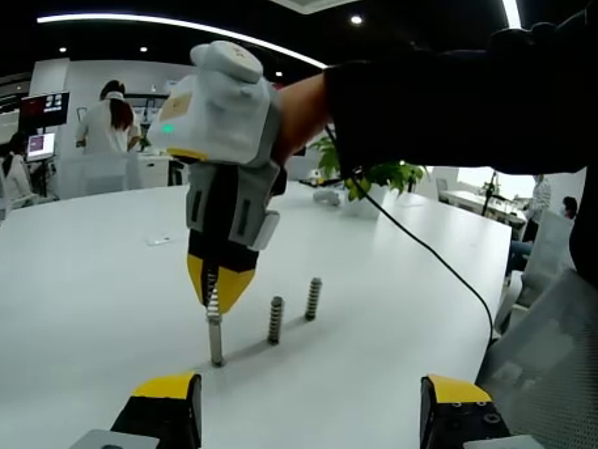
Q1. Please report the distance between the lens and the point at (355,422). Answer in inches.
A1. ~7.8 in.

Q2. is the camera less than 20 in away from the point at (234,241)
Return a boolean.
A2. True

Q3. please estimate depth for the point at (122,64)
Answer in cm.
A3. ~386.9 cm.

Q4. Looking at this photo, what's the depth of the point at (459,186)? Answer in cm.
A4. ~462.6 cm.

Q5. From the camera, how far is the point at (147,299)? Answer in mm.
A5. ~340 mm.

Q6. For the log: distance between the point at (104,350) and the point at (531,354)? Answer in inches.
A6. ~19.2 in.

